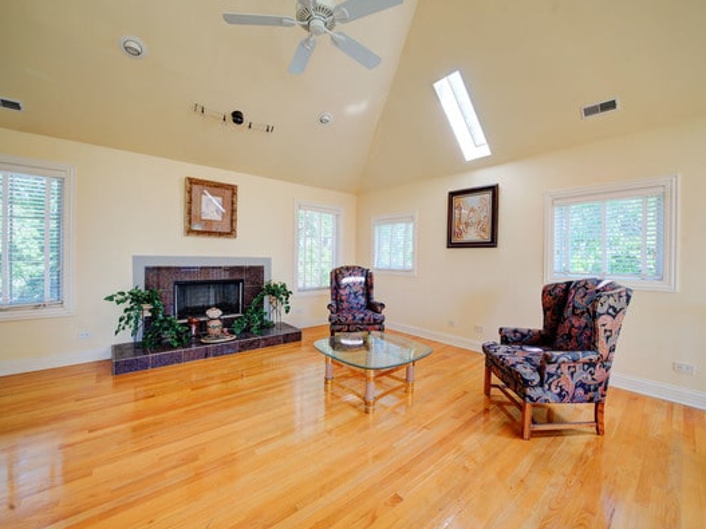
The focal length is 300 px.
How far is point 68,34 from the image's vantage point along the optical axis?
103 inches

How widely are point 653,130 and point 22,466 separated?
5640 millimetres

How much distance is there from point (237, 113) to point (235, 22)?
1.73m

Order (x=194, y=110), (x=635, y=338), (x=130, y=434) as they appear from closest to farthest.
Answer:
(x=130, y=434), (x=635, y=338), (x=194, y=110)

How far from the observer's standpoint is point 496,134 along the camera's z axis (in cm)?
373

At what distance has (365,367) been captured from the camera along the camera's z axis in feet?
8.29

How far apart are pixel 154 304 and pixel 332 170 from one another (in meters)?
3.28

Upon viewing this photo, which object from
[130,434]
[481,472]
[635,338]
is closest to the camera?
[481,472]

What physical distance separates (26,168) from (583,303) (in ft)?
18.6

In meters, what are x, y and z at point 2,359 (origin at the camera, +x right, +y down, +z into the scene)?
(-3.62, 0.98, 3.23)

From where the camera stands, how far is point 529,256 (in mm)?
3754

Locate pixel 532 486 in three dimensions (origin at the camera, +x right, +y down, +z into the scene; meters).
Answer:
(1.04, 1.28, 1.77)

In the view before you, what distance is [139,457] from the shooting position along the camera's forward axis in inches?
78.9

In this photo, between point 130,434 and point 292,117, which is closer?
point 130,434

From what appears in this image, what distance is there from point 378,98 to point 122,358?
173 inches

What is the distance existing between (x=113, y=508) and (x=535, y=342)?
3.25 meters

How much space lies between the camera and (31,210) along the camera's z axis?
3.35 m

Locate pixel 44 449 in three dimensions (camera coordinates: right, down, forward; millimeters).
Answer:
(-2035, 1219, 2077)

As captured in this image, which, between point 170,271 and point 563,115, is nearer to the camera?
point 563,115

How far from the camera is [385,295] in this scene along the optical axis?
560 cm

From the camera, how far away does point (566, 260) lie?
3.50m

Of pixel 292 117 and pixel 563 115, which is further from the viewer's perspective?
pixel 292 117

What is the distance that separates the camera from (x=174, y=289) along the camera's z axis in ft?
13.7
